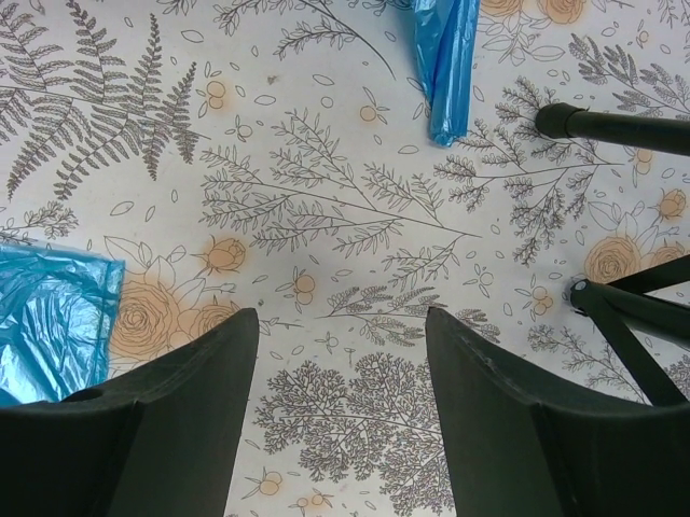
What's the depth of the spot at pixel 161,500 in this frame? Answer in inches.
about 2.9in

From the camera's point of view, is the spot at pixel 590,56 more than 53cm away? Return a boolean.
false

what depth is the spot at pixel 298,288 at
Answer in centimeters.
about 23.1cm

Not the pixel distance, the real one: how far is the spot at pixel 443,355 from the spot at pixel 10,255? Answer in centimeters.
about 21.0cm

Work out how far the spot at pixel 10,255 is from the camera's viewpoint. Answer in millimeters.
about 204mm

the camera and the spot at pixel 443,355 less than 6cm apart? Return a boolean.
false

